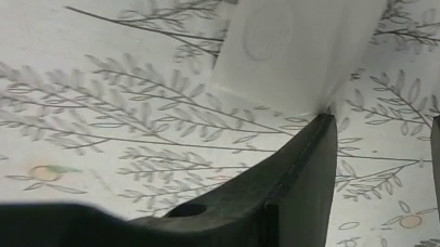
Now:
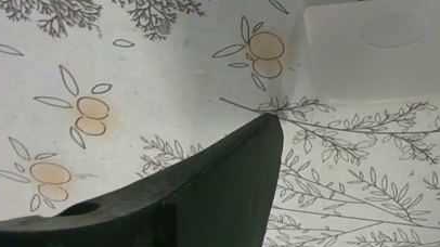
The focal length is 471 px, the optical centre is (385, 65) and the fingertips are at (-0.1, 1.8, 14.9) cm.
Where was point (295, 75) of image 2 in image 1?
out of view
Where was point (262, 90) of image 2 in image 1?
out of view
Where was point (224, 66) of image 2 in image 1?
out of view
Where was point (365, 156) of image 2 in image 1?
[269, 75]
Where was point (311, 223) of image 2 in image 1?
[223, 160]
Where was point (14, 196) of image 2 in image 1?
out of view
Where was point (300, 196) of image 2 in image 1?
[202, 129]
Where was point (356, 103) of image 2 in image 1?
[242, 5]
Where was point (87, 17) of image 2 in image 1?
out of view
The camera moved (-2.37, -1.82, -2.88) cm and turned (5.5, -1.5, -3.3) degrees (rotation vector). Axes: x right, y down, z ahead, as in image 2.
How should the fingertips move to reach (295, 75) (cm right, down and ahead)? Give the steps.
Match in image 1: out of view, so can't triangulate
Depth ~ 14.5 cm
Right of the camera = (x - centre x) * depth / focal length = (295 - 385) * 14.5 / 471 = -2.8 cm
Down from the camera = (y - centre y) * depth / focal length = (75 - 65) * 14.5 / 471 = 0.3 cm
Offset = (right, down, depth) - fingertips = (-2.8, 0.3, 14.5) - (-0.1, 1.8, 14.9) = (-2.7, -1.5, -0.4) cm
Would closing now pinch that exact spot? maybe
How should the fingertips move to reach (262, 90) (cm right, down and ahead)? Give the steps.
Match in image 1: out of view, so can't triangulate
Depth ~ 14.7 cm
Right of the camera = (x - centre x) * depth / focal length = (262 - 385) * 14.7 / 471 = -3.8 cm
Down from the camera = (y - centre y) * depth / focal length = (90 - 65) * 14.7 / 471 = 0.8 cm
Offset = (right, down, depth) - fingertips = (-3.8, 0.8, 14.7) - (-0.1, 1.8, 14.9) = (-3.7, -1.0, -0.2) cm
Would closing now pinch that exact spot? maybe
